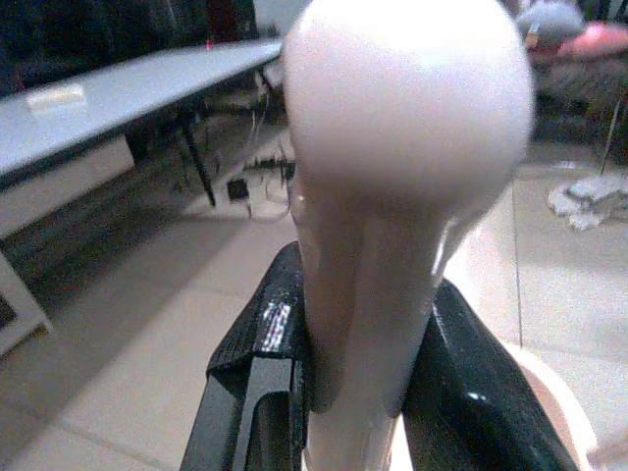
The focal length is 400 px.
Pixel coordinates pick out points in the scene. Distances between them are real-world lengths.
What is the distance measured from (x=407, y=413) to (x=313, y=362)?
0.02 metres

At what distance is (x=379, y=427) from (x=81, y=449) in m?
1.05

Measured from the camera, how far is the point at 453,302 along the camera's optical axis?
0.07 meters

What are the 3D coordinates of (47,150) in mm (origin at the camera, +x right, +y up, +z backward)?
(-424, 130, -621)

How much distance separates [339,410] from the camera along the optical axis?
0.246 feet

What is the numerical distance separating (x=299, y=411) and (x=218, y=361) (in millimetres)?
15

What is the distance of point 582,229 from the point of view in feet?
4.23

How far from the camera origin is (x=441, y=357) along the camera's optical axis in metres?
0.06

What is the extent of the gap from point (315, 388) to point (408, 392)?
0.054 ft

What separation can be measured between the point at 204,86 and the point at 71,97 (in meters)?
0.34

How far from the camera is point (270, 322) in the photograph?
0.208 ft

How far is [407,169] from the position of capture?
5.6cm

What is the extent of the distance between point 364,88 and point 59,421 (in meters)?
1.17

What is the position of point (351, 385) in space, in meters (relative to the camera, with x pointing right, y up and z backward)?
(0.006, -0.026, -0.068)

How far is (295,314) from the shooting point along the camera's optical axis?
6.5 cm

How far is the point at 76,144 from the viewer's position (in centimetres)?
65.2

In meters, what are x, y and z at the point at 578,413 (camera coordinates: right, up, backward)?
(0.231, -0.161, -0.357)

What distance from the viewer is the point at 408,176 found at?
0.184ft
